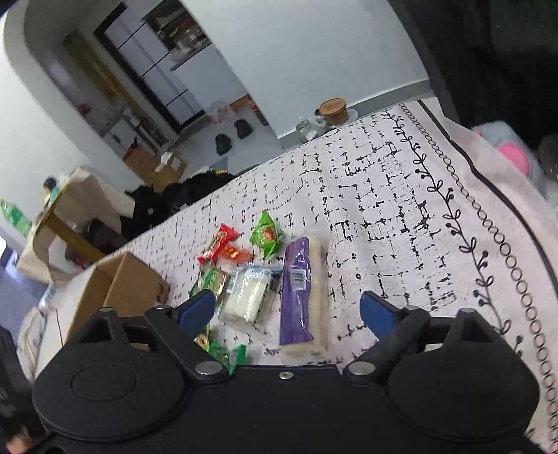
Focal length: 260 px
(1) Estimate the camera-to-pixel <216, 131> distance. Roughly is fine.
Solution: 228 cm
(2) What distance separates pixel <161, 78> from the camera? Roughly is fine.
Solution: 250 cm
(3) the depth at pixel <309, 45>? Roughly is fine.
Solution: 102 cm
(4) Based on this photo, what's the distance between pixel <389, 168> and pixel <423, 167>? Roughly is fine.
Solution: 4 cm
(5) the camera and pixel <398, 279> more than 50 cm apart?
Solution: No
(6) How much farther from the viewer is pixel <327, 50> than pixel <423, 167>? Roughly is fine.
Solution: 78 cm
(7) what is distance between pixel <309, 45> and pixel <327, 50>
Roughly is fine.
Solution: 9 cm
